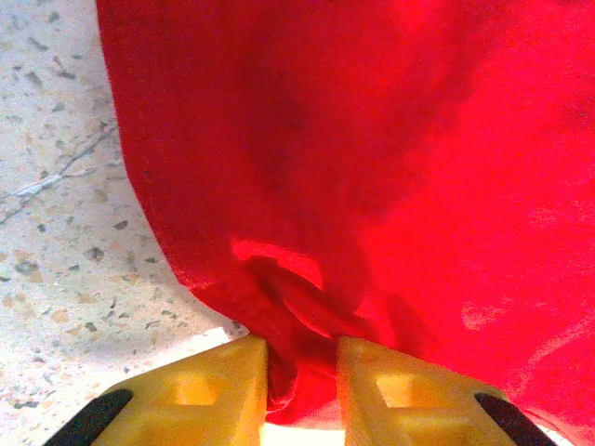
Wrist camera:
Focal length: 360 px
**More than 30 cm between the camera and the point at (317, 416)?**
No.

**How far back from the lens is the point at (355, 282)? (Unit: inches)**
The camera is separated from the point at (355, 282) by 4 in.

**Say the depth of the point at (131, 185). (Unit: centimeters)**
The camera sees the point at (131, 185) at a depth of 8 cm.

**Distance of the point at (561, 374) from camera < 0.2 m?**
Yes.

